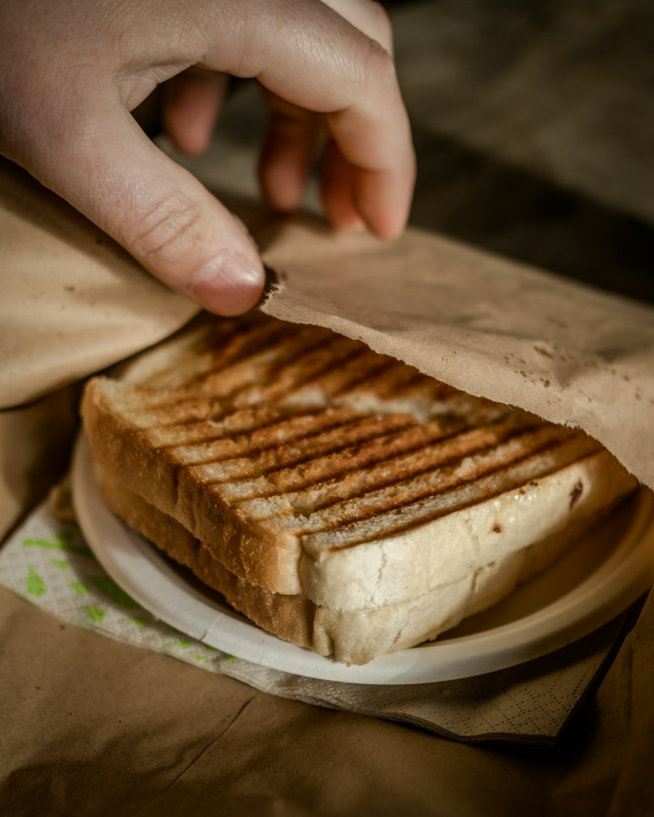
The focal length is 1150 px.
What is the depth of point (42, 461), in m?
0.349
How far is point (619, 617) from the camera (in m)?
0.295
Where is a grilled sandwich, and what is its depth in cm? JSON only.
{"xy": [337, 481], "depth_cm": 29.0}
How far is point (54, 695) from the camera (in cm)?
28.7
